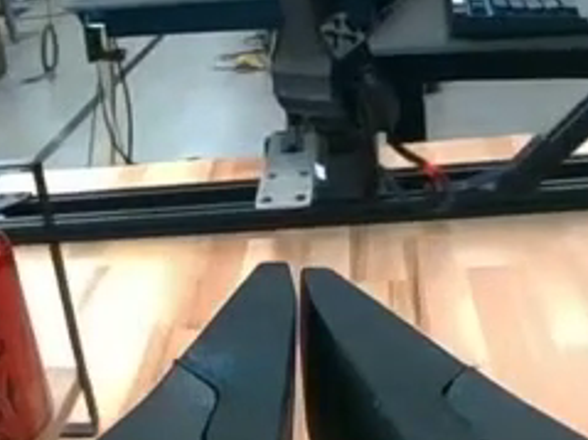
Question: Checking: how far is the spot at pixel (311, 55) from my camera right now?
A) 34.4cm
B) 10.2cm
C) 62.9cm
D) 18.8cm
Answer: C

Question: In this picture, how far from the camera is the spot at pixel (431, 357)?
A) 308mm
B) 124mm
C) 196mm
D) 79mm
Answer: D

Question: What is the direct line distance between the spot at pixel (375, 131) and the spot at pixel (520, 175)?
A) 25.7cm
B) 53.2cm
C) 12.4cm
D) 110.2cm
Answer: C

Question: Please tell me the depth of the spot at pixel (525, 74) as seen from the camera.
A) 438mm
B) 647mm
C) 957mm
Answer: C

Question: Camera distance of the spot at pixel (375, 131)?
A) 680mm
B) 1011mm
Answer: A

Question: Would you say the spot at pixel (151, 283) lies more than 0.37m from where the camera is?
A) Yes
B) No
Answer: A

